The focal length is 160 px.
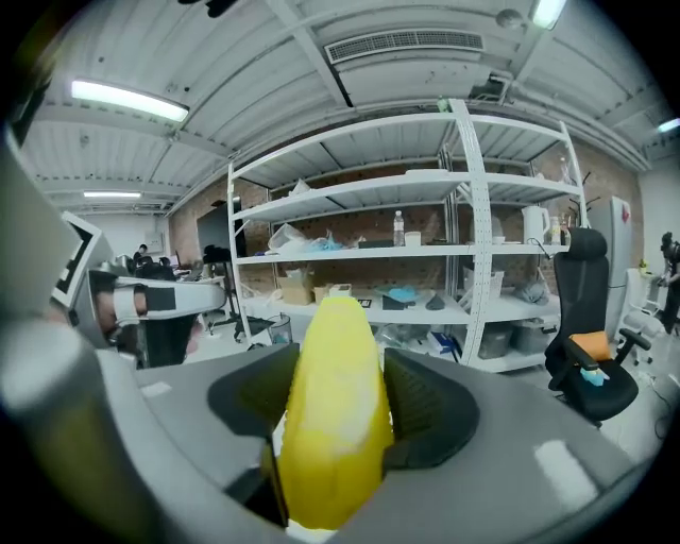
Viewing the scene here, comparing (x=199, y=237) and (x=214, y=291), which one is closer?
(x=214, y=291)

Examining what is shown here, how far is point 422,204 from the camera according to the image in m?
1.276

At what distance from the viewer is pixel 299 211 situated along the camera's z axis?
1.438 meters

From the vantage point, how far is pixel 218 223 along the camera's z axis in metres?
1.650

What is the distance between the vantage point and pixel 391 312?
98.5 centimetres

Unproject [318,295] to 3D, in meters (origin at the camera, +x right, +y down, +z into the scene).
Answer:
(-0.176, 0.200, 1.182)

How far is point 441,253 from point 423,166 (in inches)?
37.78

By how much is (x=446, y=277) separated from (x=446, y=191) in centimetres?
71.1

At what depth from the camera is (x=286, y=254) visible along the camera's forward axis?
3.713ft

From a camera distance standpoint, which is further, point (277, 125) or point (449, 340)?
point (277, 125)

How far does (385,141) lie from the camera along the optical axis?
99.0 centimetres

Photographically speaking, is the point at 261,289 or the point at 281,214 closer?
the point at 281,214

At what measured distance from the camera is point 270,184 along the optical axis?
160.8cm

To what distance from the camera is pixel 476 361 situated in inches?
32.92

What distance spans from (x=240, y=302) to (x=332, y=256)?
3.580 feet

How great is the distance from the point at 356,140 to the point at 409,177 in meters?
0.552

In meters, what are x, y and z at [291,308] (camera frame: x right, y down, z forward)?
(-0.387, 0.305, 1.191)

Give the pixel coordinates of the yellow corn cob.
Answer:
(335, 424)
